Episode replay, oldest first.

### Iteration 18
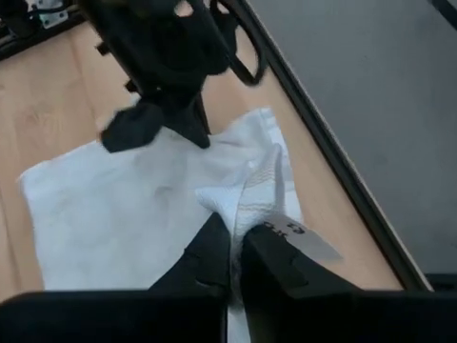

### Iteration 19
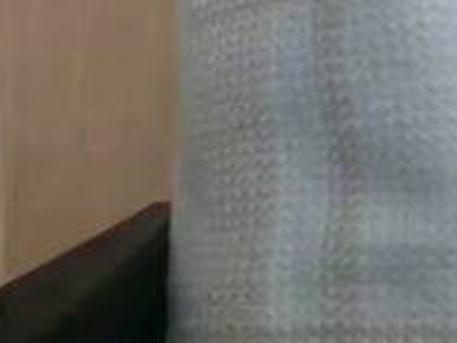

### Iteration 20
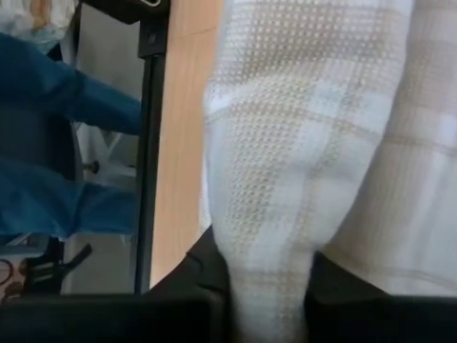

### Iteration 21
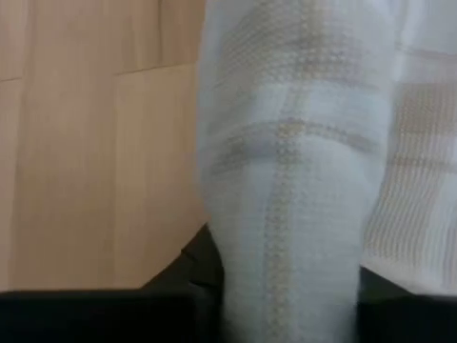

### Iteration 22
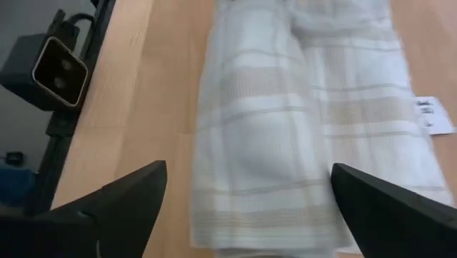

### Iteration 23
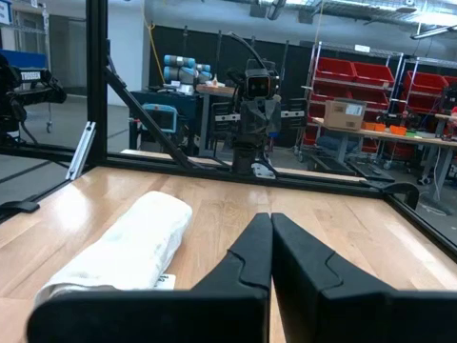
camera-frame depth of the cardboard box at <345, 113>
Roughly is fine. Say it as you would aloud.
Nine feet

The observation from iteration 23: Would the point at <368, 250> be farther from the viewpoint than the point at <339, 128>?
No

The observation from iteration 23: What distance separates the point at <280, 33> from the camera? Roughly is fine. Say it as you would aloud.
Fifteen feet

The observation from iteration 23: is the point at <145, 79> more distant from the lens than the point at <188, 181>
Yes

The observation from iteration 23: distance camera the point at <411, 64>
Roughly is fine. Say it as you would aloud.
Fifteen feet

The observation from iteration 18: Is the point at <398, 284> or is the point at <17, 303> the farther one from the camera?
The point at <398, 284>

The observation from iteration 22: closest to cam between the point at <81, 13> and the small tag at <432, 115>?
The small tag at <432, 115>

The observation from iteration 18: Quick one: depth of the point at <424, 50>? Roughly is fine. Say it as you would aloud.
Five feet

